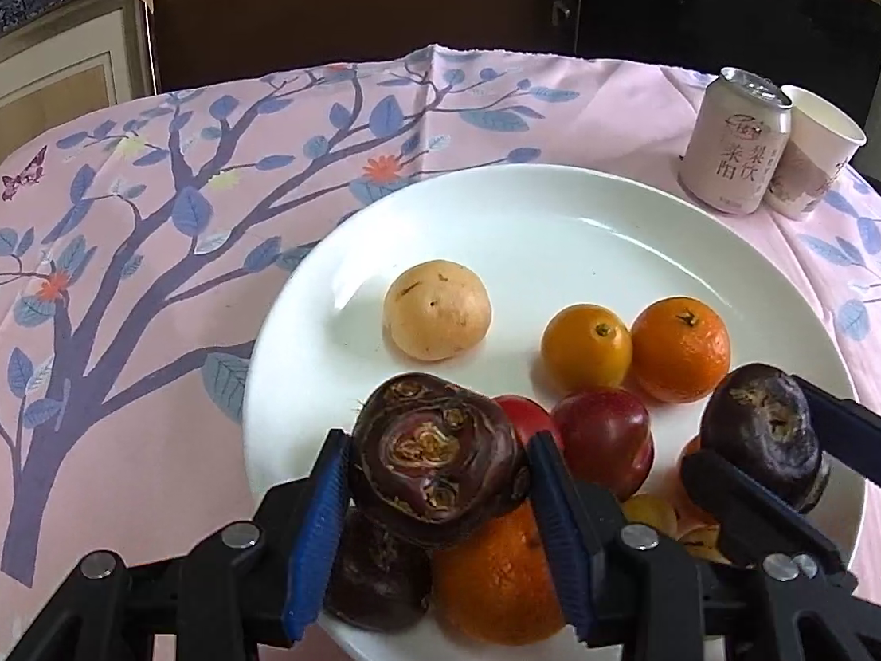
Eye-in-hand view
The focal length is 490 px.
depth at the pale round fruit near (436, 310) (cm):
18.6
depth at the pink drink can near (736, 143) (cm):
25.3
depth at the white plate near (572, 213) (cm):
25.2
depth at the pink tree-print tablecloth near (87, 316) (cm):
22.4
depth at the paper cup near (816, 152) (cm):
24.4
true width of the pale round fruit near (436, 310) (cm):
4.3
